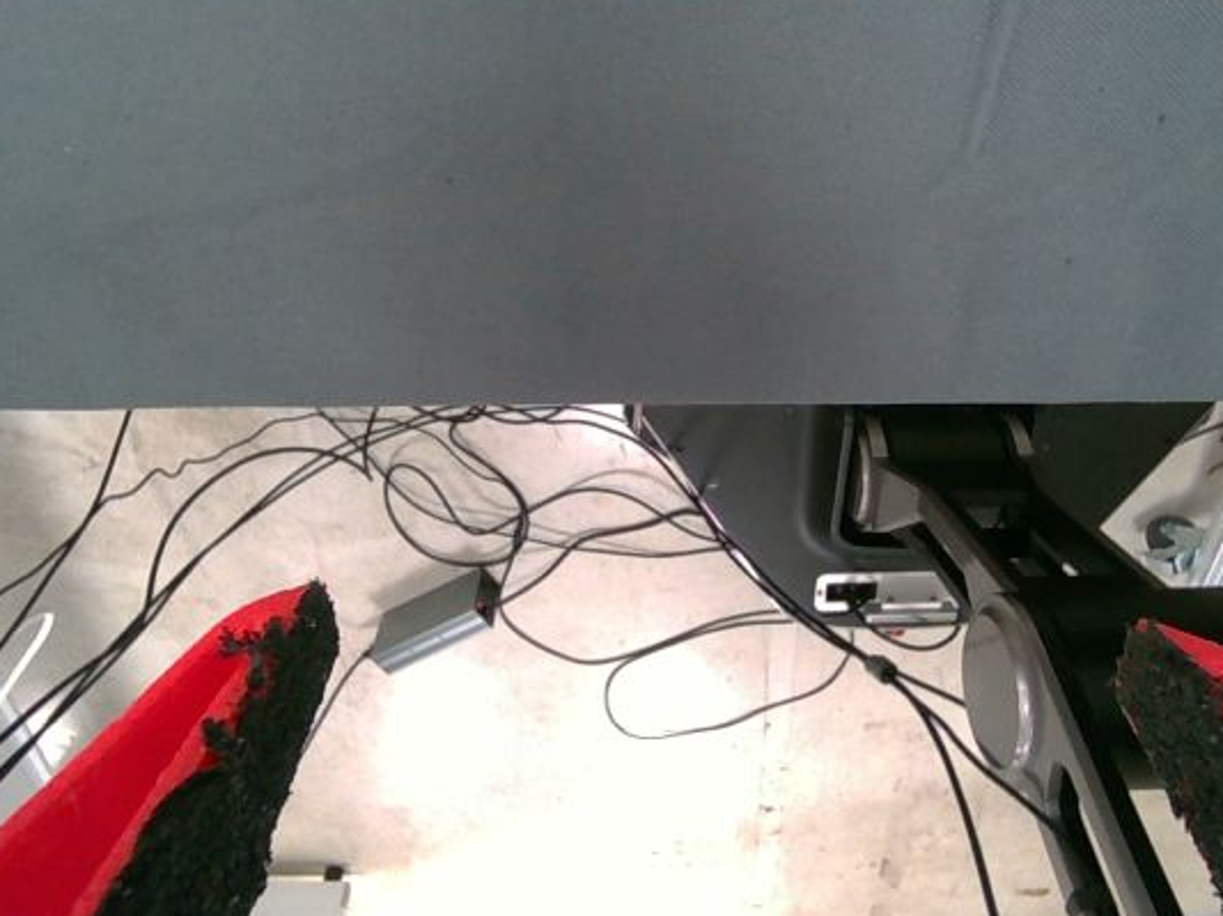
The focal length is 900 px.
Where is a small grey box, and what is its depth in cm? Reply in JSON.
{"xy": [453, 611], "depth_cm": 145.2}
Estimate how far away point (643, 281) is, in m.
0.234
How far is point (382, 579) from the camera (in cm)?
149.6
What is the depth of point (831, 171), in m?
0.219
